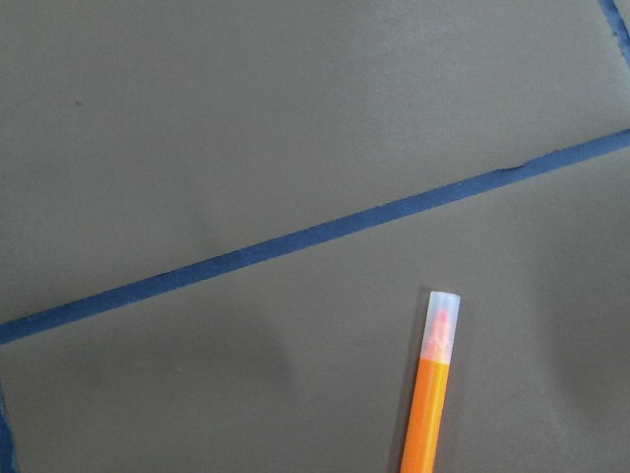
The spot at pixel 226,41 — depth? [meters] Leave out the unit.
0.269
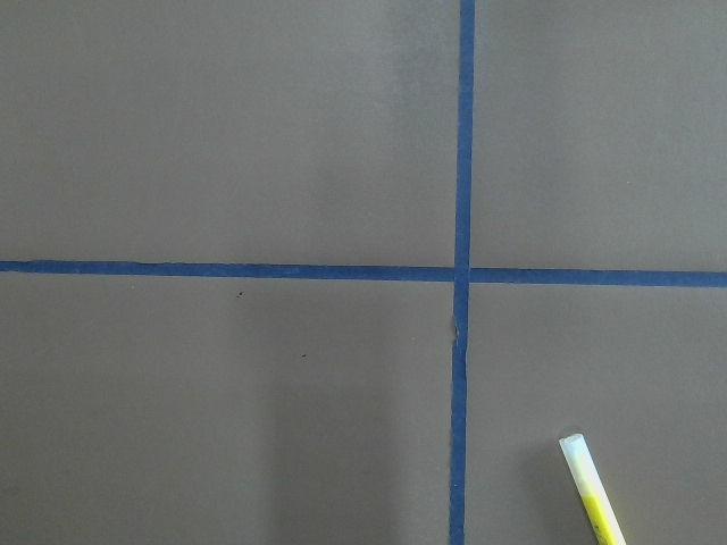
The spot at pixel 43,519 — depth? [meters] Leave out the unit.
0.393
